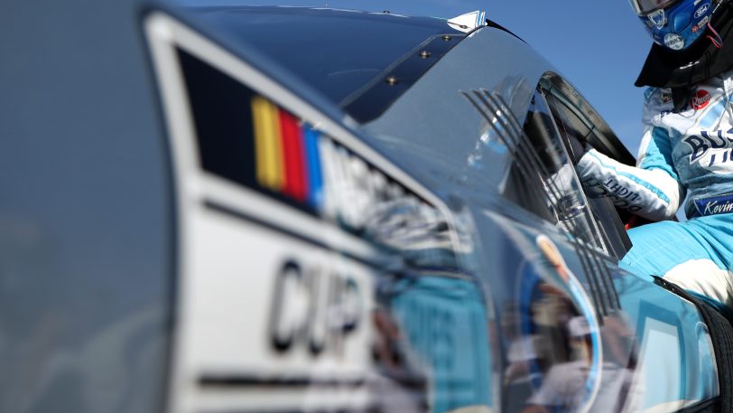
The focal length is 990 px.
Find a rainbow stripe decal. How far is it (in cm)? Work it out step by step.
Pixel: (284, 153)
Endpoints: (257, 96), (314, 208)
Span in the image = √((314 − 257)² + (208 − 96)²) = 126 px
Actual span ≈ 10.7 cm
Distance = focal length × actual span / span in the image = 990 × 10.7 / 126 = 84.1 cm
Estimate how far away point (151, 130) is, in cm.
78.1
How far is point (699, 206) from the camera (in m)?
1.927
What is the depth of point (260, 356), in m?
0.798
